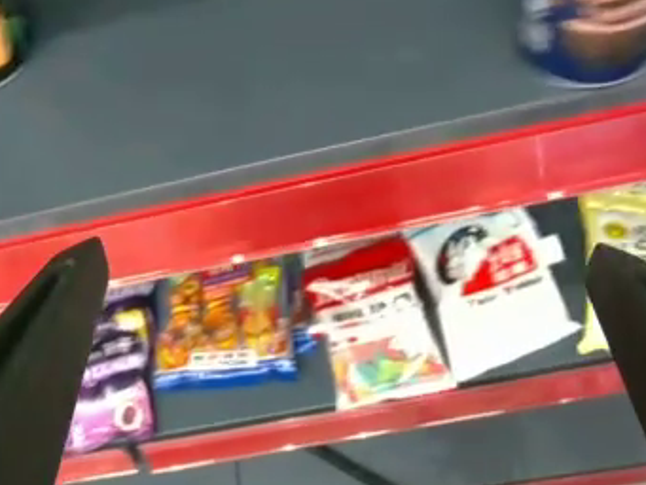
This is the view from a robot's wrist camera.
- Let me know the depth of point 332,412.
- Estimated at 64.1 cm.
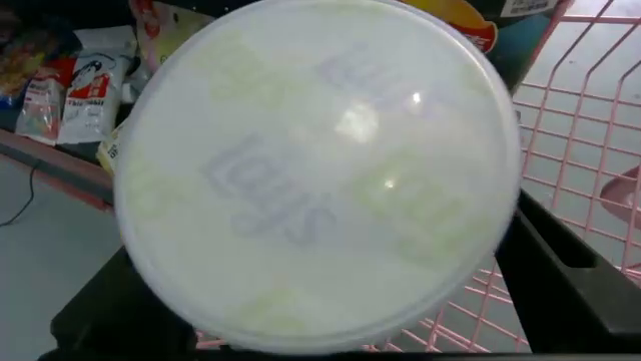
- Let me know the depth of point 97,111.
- Estimated at 54.0 cm.
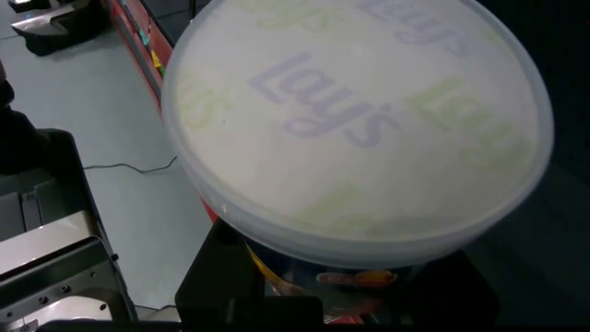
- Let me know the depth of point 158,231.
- Estimated at 126.5 cm.
